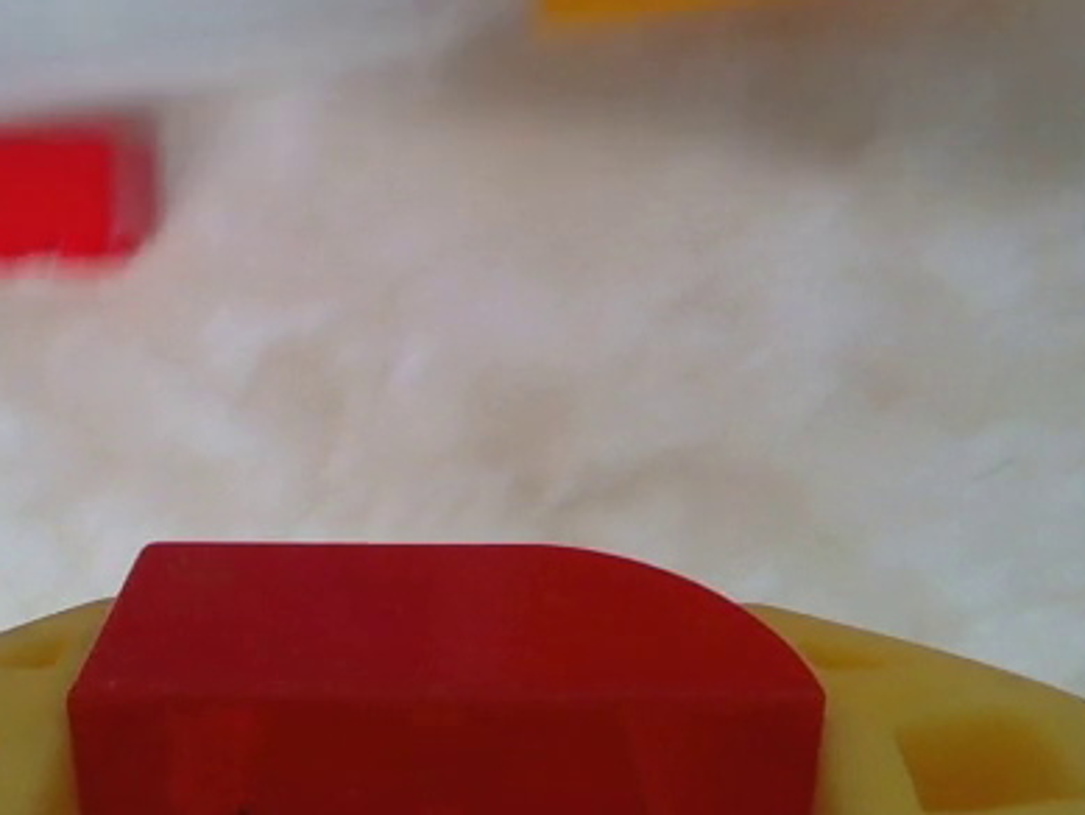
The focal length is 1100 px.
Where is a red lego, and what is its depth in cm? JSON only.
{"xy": [316, 724], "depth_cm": 6.7}
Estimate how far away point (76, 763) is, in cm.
6.8
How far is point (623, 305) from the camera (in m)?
0.216
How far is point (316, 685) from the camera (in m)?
0.068
